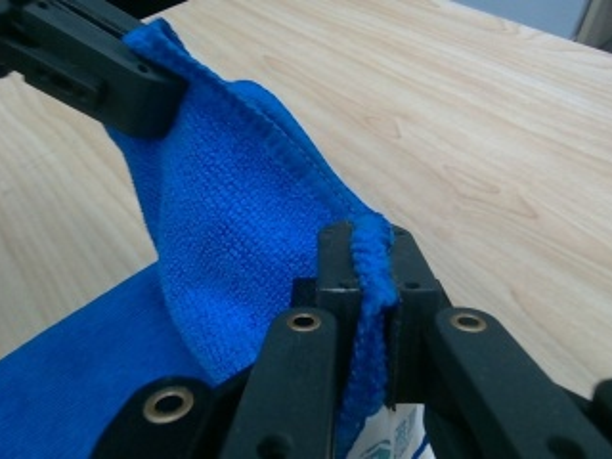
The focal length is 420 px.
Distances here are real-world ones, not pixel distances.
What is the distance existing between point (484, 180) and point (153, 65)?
0.20 metres

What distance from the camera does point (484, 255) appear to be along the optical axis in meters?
0.21

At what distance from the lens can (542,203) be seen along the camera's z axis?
22.6 centimetres

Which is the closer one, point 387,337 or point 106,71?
point 387,337

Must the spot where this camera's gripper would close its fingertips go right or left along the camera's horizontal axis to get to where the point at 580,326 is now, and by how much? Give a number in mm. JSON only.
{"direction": "right", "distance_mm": 110}

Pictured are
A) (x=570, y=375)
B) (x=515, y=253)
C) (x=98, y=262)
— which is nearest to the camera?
(x=570, y=375)

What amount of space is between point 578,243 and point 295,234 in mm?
180

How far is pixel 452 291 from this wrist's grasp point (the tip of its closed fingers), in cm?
10.6

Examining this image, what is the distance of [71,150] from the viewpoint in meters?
0.30

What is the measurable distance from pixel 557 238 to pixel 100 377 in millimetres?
233

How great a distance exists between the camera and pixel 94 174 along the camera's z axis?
283 mm

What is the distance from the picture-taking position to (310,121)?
0.29 metres

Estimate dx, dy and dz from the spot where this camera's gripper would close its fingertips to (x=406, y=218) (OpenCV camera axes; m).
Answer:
(0.042, -0.012, 0.118)

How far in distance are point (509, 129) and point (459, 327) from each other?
24.4cm

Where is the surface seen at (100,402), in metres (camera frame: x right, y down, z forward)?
(-0.088, 0.075, 0.182)

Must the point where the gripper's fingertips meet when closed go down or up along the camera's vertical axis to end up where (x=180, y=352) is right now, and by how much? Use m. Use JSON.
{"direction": "down", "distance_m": 0.050}

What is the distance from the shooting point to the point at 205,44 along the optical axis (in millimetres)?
383

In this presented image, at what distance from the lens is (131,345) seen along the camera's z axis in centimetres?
19.8

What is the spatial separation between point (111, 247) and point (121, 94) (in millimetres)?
149

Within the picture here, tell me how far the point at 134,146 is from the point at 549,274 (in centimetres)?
19.2

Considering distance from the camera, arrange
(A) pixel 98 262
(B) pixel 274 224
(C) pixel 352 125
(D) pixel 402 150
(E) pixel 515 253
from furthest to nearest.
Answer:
(C) pixel 352 125 → (D) pixel 402 150 → (A) pixel 98 262 → (E) pixel 515 253 → (B) pixel 274 224

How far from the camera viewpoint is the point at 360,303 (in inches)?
2.98

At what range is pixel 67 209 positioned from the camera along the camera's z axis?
0.27 meters

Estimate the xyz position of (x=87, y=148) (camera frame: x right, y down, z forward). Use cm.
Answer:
(-15.6, -5.8, 30.2)

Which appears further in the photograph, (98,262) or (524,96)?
(524,96)

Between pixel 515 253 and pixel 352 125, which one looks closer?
pixel 515 253

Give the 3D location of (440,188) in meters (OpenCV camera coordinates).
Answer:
(0.080, -0.024, 0.241)
